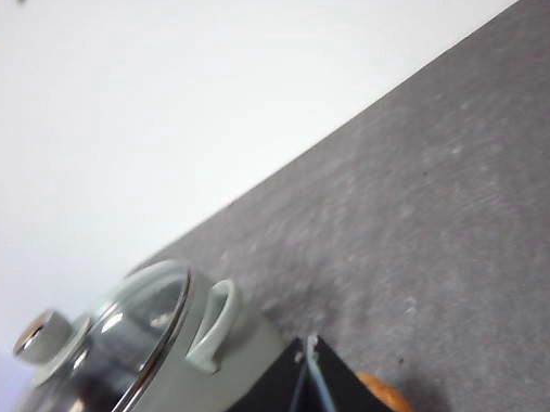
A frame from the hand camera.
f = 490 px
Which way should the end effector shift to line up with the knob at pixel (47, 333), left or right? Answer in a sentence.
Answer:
That's left.
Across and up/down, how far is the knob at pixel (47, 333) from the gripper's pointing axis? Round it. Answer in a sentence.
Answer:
Shift 20 cm to the left and 12 cm down.
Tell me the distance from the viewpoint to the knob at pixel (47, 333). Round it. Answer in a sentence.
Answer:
It's 38 cm away.
